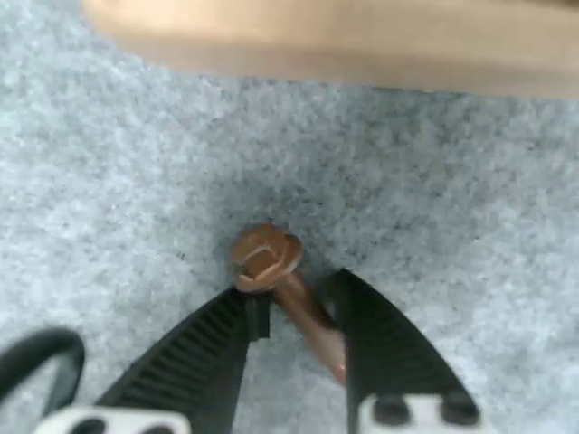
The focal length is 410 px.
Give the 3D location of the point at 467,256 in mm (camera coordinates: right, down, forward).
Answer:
(56, 12, 127)

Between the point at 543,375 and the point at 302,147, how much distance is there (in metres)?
0.12

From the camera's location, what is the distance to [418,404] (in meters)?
0.07

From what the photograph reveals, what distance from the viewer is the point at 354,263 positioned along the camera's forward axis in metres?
0.12

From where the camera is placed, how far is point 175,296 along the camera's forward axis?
4.62 inches

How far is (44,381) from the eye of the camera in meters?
0.12

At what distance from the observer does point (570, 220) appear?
0.13 m

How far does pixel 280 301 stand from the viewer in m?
0.11

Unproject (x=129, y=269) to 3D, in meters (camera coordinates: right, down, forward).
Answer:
(-0.044, 0.015, 0.113)

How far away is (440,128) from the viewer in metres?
0.11

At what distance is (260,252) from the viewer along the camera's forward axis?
109 mm

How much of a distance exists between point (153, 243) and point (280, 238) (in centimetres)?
3.5

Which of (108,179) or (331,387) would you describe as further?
(331,387)

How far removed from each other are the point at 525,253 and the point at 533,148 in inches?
1.31

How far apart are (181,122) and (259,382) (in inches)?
3.25

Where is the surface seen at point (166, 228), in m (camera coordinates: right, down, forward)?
(-0.033, 0.003, 0.111)

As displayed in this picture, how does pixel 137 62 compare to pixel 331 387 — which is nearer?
pixel 137 62

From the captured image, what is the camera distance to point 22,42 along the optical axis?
9.4cm

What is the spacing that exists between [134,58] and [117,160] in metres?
0.03
